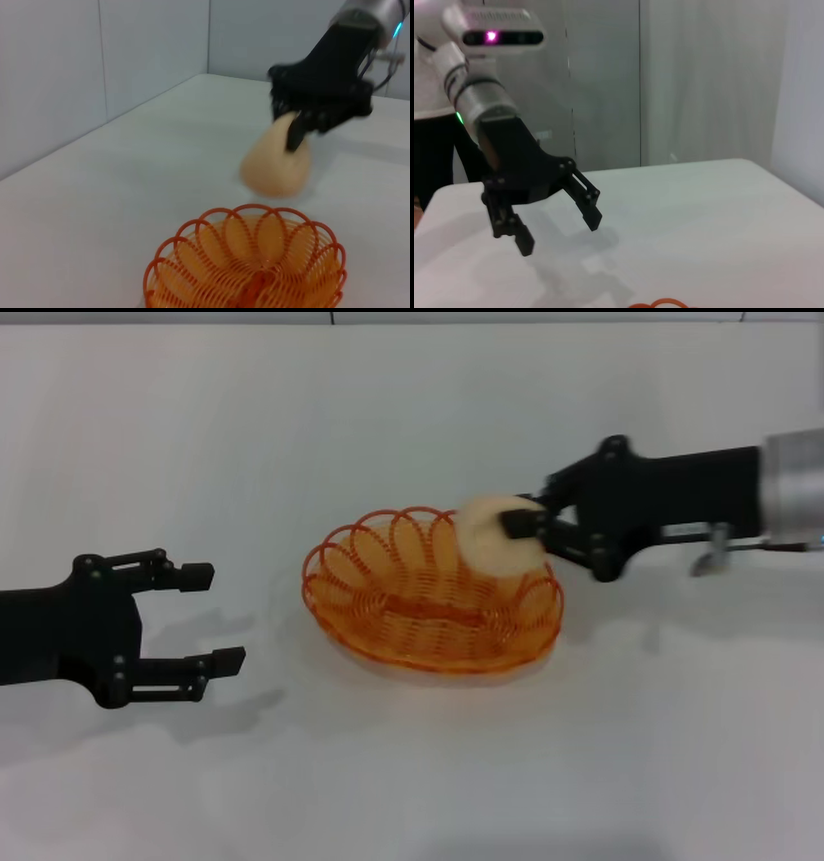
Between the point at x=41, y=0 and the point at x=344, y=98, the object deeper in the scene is the point at x=41, y=0.
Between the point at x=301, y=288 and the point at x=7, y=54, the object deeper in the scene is the point at x=7, y=54.
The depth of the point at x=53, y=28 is 57.1 centimetres.
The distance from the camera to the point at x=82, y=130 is 67.0 centimetres.
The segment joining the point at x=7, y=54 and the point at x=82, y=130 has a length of 17.9 centimetres.
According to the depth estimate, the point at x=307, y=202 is 52.2 centimetres from the camera.
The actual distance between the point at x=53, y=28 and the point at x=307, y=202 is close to 39.0 centimetres.
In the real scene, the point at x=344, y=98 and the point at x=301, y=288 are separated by 17.2 centimetres, point to point.
